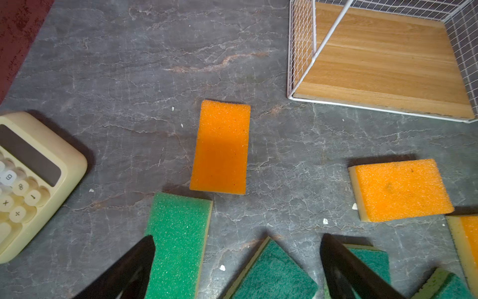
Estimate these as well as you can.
Query: Is the cream calculator neither left of the centre nor in the exact middle of the photo?
Result: no
Query: After the green sponge at <272, 277> and the cream calculator trade places, the green sponge at <272, 277> ends up on which side of where it started in the image, right or left?
Result: left
